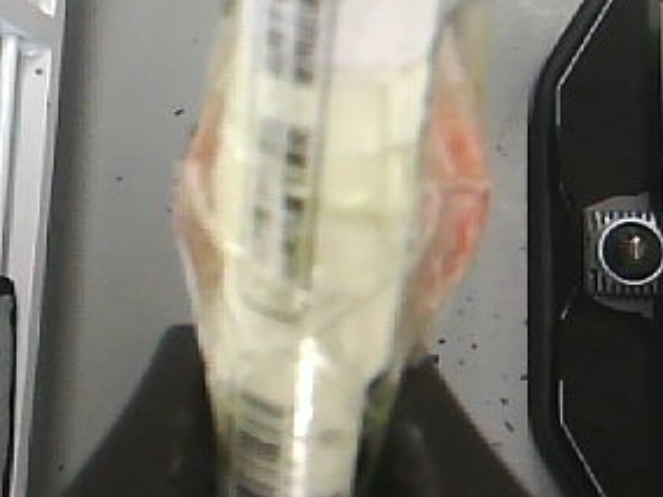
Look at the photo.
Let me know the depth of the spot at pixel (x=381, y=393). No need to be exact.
100 millimetres

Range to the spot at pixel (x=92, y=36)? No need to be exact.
1084 millimetres

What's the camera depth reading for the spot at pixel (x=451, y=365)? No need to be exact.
1037 millimetres

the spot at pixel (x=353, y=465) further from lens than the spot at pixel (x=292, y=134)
Yes

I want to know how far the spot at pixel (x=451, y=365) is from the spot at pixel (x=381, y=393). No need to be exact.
947 millimetres

